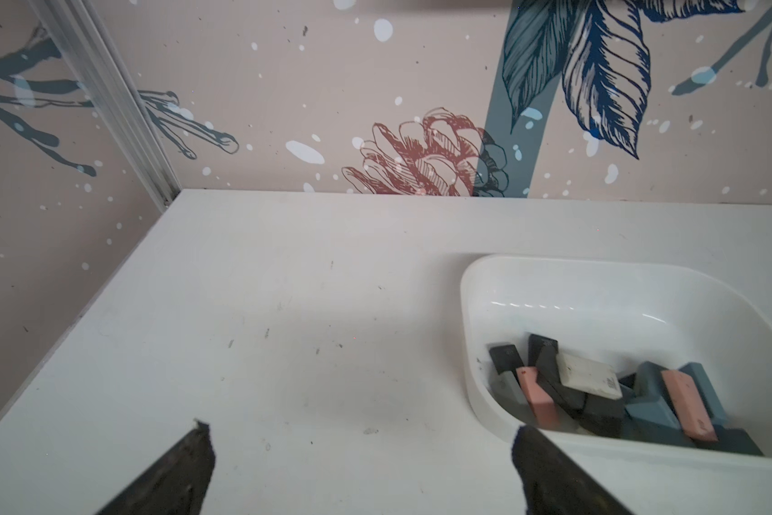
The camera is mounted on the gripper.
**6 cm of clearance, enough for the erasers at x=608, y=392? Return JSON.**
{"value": true}

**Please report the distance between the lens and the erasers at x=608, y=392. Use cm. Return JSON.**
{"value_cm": 24.4}

